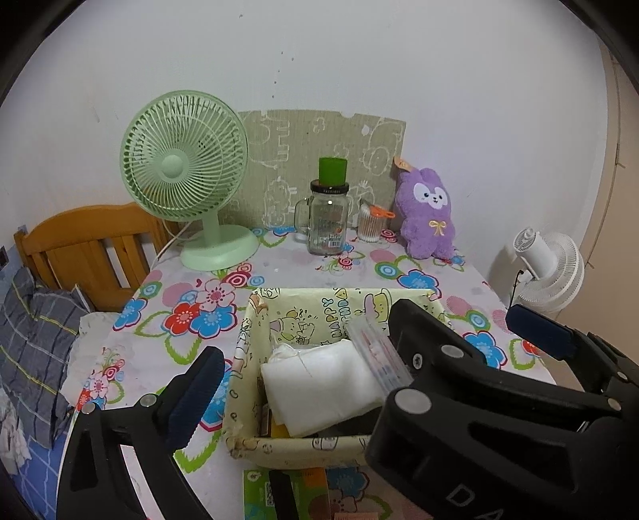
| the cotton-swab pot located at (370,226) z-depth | 53.0 cm |
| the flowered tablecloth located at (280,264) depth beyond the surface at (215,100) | 21.5 cm |
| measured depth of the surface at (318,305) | 24.7 cm |
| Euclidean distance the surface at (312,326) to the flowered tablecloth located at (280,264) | 22.3 cm |
